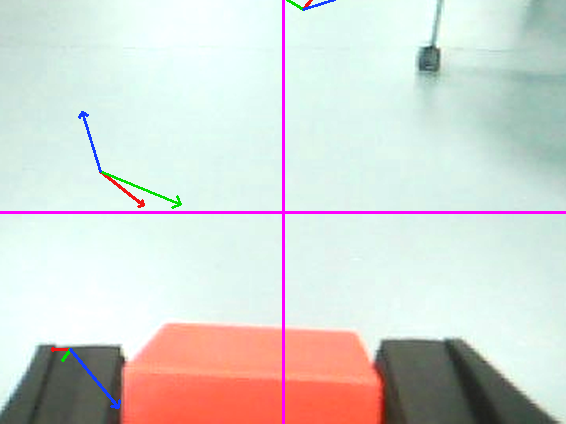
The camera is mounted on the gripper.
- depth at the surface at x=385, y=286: 1.30 meters
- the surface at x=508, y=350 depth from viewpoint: 1.20 meters
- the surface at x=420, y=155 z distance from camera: 1.51 meters
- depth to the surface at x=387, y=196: 1.44 meters
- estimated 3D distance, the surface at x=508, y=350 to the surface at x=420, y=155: 0.45 meters
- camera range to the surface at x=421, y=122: 1.57 meters
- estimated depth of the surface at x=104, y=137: 1.64 meters
